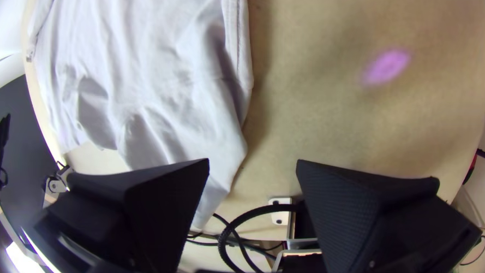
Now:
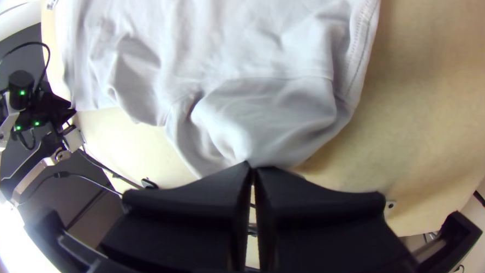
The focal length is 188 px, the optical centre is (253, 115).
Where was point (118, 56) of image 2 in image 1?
[78, 95]
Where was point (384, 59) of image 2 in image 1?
[277, 32]
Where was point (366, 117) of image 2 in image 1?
[281, 100]
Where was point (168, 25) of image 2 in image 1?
[106, 63]
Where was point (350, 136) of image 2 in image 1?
[272, 126]
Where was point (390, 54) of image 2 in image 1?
[282, 25]
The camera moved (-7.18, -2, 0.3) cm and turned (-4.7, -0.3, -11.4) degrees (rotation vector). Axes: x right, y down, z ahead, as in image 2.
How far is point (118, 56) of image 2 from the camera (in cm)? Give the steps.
In image 1: (78, 95)
Lens distortion: too large to triangulate
Depth: about 16.0 cm
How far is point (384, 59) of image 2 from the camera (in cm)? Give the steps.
In image 1: (277, 32)
Lens distortion: too large to triangulate
Depth: about 11.5 cm
